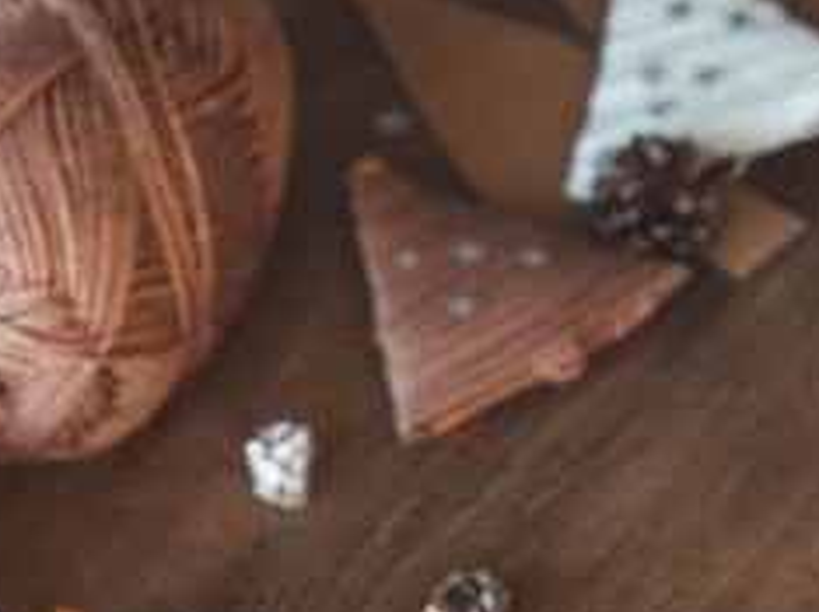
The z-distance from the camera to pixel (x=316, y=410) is 81 centimeters.
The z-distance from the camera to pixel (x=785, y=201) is 84 centimeters.
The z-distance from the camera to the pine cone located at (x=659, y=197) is 81 centimeters.
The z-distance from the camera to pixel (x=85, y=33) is 75 centimeters.
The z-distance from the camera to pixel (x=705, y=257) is 83 centimeters.
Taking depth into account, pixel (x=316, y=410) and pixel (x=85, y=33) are 11 centimeters apart.
